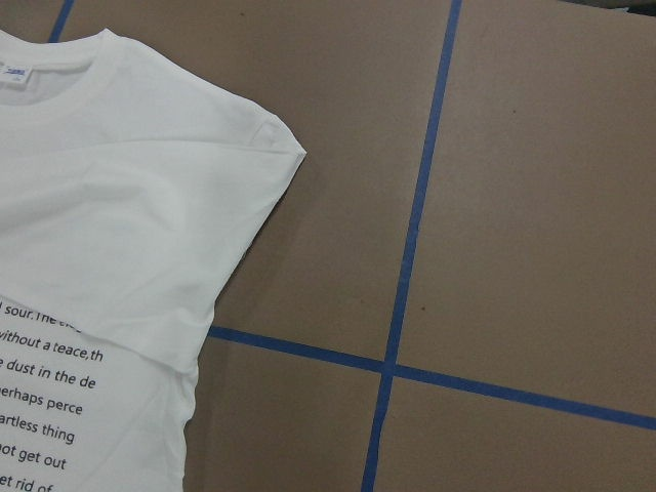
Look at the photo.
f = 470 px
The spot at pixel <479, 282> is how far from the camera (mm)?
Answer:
Approximately 423 mm.
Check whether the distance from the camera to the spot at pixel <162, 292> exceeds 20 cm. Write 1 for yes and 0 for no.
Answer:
1
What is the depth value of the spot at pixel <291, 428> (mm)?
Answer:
Approximately 395 mm.
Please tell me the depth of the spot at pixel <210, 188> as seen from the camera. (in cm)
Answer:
Approximately 44.7 cm.
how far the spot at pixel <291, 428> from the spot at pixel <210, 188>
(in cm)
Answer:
Approximately 22.8 cm.
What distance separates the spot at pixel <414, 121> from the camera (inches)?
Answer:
Approximately 18.2 in.
